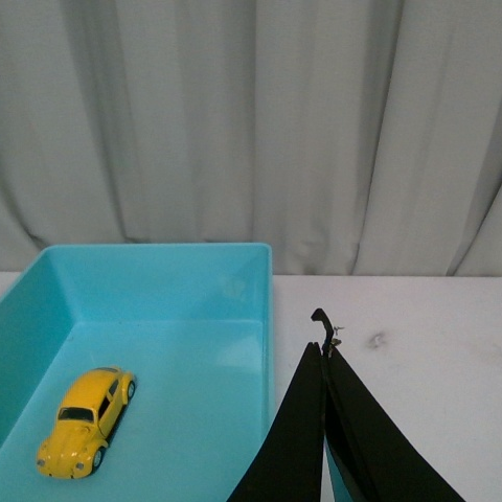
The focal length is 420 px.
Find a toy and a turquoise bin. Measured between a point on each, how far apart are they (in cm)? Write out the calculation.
Toy: at (71, 454), depth ≈ 31.6 cm
Turquoise bin: at (178, 314), depth ≈ 49.0 cm
Offset across the image ≈ 9.4 cm
Depth offset = 49.0 - 31.6 = 17.4 cm
Distance = √(offset across the image² + depth offset²) = √(9.4² + 17.4²) = 19.8 cm
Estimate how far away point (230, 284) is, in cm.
46.9
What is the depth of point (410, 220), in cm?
51.4
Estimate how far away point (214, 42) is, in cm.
40.0
